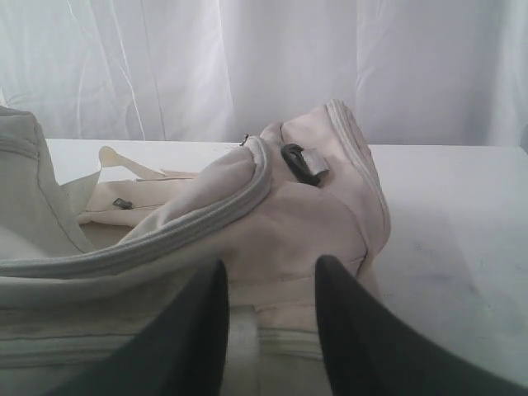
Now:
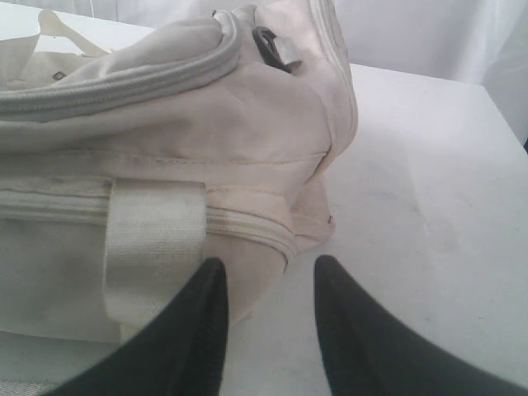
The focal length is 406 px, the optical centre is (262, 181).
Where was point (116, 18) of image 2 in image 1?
[164, 136]
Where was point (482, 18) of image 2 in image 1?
[502, 84]
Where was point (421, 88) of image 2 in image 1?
[456, 159]
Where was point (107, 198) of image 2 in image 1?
hidden
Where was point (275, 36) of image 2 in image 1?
[302, 149]
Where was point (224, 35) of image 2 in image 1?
[257, 166]
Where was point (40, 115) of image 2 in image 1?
[113, 269]
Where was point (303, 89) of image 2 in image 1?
[332, 202]
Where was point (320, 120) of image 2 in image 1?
[352, 228]
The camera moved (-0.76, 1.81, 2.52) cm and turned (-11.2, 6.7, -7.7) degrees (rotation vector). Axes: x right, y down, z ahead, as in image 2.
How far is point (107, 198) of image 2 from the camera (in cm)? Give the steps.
Match in image 1: hidden, so can't triangulate
Estimated depth ≈ 18.2 cm
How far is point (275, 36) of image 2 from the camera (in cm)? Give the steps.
Match in image 1: (302, 149)
Lens distortion: small
With the camera's turn undone = (302, 149) rotated by (11.2, -6.7, 7.7) degrees = (264, 70)
Shift in y = 70 - 36 = 34 px
Pixels from centre = 70 - 181 = -111 px
Depth = (focal length × move down - pixels from centre × move ahead) / shift = (406 × 1.81 - (-111) × 2.52) / 34 = (734.86 - (-279.72)) / 34 = 1014.58 / 34 = 29.8 cm
